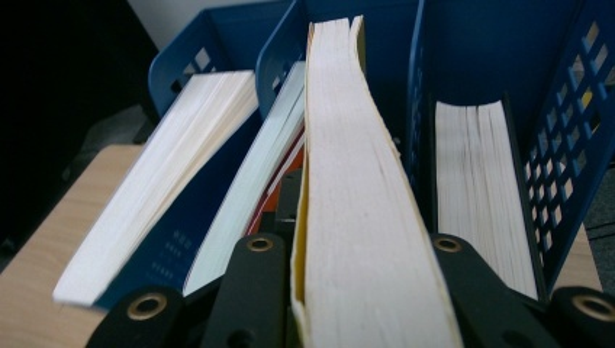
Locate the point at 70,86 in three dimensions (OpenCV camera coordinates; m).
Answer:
(-1.066, -0.401, 1.410)

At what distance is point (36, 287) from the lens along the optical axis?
471mm

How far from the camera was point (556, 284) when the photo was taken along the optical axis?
307 mm

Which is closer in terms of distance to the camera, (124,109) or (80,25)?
(80,25)

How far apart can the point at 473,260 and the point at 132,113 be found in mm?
1944

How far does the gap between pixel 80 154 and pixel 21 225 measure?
420 millimetres

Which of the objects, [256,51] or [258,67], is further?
[256,51]

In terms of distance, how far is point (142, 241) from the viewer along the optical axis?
6.09 inches

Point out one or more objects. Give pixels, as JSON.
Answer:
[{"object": "page block", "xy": [356, 218]}]

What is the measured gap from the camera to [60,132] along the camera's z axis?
143.9 cm

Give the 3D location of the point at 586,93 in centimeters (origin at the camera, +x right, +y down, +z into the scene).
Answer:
(14.3, -4.1, 15.9)

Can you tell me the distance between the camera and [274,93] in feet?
0.639

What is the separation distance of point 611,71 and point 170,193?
21.8cm

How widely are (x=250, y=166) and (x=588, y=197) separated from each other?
0.541ft

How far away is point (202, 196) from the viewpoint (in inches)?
7.28

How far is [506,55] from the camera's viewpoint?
8.00 inches

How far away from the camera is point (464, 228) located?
0.500 feet

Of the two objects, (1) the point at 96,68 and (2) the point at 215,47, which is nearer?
(2) the point at 215,47
